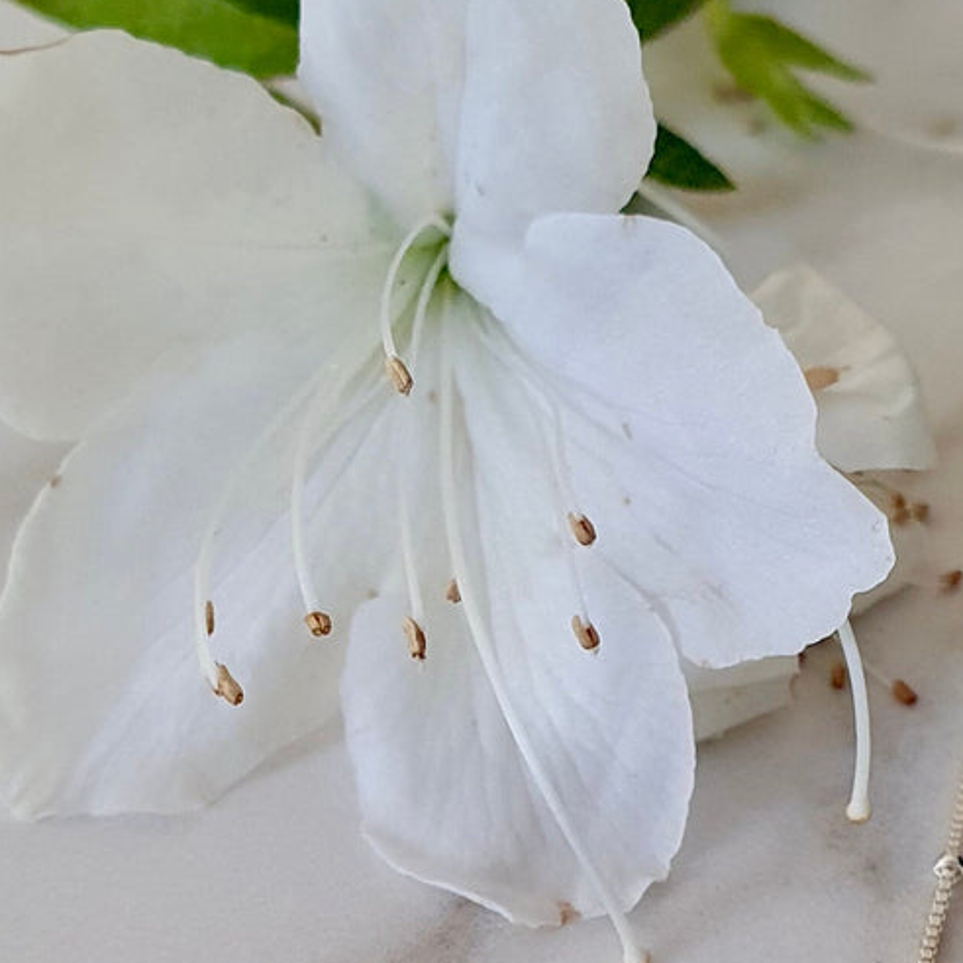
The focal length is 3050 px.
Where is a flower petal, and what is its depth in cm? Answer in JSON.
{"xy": [520, 697], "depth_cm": 16.3}
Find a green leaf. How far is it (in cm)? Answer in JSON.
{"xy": [779, 67], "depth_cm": 20.2}
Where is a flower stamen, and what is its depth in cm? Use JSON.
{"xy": [863, 728], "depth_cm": 17.1}
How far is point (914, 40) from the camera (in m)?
0.216
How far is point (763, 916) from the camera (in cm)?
17.3
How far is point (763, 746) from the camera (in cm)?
17.9
